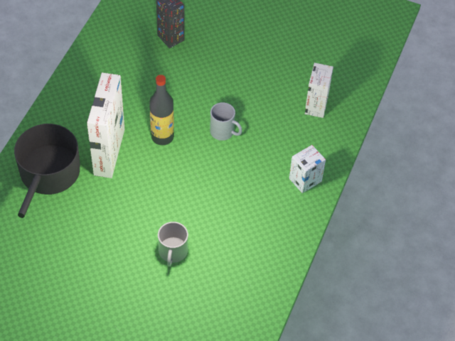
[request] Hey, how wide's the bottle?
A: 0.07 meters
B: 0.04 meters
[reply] A: 0.07 meters
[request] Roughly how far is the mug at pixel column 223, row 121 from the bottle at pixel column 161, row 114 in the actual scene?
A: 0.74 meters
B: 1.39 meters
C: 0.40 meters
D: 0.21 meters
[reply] D: 0.21 meters
